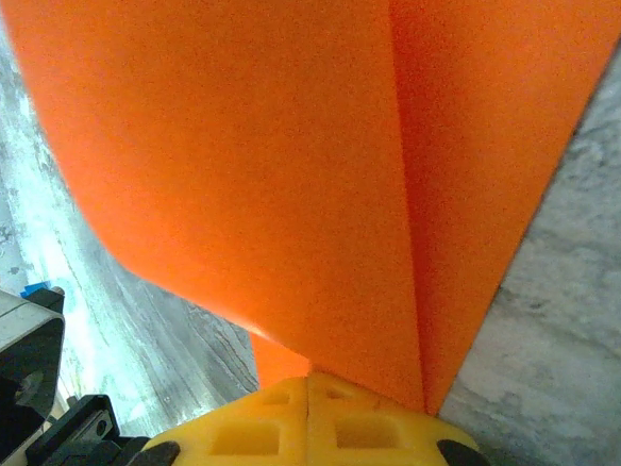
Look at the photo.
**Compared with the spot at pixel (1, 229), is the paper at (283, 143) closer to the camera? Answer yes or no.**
Yes.

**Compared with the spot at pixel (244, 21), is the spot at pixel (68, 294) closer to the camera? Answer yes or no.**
No.

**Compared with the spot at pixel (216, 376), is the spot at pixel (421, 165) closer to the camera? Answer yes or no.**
Yes.

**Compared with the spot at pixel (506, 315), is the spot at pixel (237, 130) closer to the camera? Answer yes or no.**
No.

